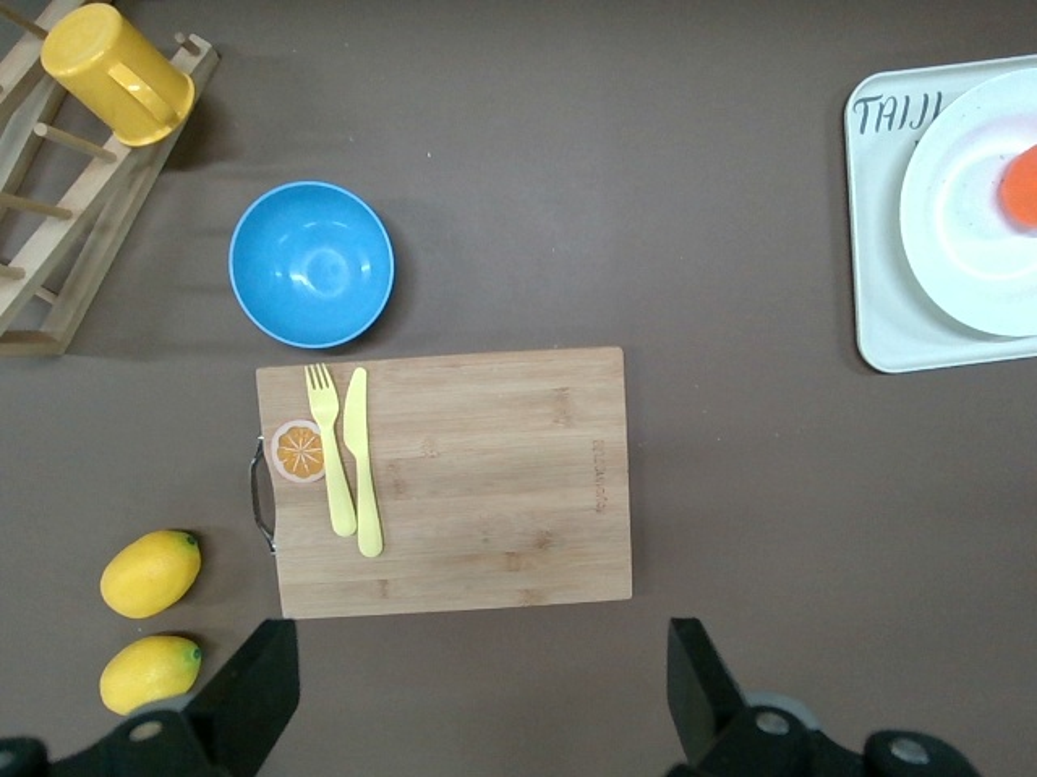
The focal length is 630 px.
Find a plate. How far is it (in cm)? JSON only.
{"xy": [969, 258], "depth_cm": 57.0}
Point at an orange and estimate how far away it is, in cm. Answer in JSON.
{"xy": [297, 452], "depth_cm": 56.6}
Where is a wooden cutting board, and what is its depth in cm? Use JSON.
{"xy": [498, 449], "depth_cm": 57.0}
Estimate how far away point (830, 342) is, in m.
0.577
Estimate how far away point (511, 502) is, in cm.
57.6
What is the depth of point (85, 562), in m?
0.589
